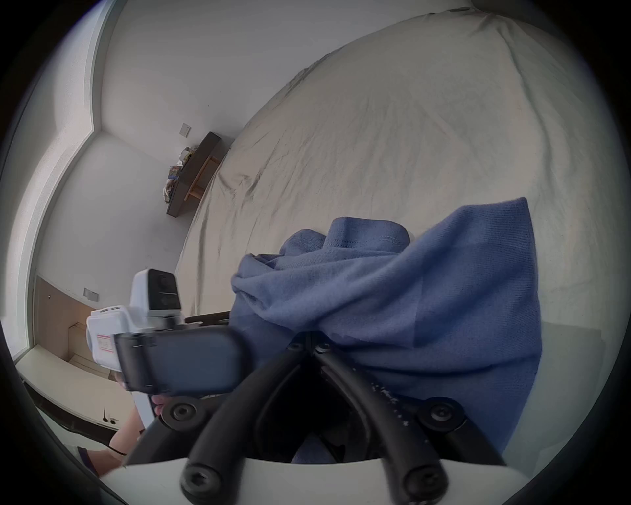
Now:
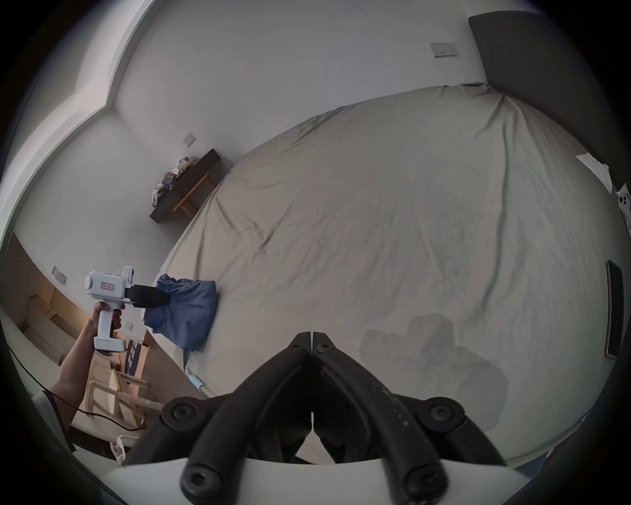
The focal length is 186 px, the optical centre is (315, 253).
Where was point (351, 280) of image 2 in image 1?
[340, 187]
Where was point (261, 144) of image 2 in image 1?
[256, 112]
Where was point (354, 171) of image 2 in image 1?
[340, 90]
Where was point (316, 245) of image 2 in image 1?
[300, 166]
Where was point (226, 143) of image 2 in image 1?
[223, 123]
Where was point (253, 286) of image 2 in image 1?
[240, 235]
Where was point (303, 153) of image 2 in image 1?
[291, 100]
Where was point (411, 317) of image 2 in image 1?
[438, 213]
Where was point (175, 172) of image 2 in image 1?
[180, 164]
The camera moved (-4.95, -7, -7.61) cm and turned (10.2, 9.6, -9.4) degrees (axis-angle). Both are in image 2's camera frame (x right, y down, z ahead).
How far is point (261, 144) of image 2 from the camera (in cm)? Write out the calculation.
Same point in image 1: (256, 112)
Lens distortion: too large to triangulate
Depth ≈ 135.6 cm
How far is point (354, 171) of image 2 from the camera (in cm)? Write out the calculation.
Same point in image 1: (340, 90)
Lens distortion: too large to triangulate
Depth ≈ 42.7 cm
